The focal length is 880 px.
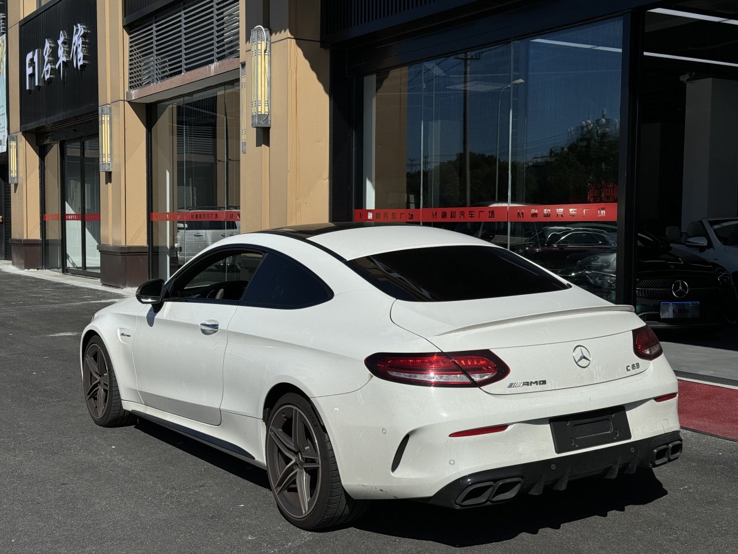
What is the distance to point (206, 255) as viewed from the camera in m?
5.51

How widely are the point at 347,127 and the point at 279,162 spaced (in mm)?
1183

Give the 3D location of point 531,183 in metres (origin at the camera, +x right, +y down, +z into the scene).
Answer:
(1.90, -1.09, 10.23)

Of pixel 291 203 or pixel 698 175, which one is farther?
pixel 698 175

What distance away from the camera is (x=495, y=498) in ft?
12.3

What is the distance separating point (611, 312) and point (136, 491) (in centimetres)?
280

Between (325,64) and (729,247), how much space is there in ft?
21.8

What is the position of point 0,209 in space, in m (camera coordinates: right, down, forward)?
(-12.85, -2.35, 30.58)

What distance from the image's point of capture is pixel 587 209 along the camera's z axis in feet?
31.3

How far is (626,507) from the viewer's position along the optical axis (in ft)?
15.1

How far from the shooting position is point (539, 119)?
10.2m

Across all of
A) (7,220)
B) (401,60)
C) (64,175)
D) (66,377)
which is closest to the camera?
(66,377)

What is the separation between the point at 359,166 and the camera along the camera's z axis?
13.5 meters

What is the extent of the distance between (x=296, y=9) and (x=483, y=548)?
10.4 metres

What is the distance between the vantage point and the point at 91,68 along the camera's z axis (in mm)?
20703

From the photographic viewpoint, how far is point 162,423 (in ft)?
18.6

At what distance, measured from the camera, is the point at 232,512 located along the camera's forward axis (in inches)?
181

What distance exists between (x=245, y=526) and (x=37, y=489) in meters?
1.43

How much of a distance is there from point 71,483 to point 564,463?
294 centimetres

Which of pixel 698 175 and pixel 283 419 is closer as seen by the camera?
pixel 283 419

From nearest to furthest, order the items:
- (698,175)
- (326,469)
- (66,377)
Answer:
(326,469) → (66,377) → (698,175)

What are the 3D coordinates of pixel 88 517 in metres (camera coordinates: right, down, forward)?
(-1.45, 1.25, 4.55)

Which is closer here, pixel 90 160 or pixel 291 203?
pixel 291 203
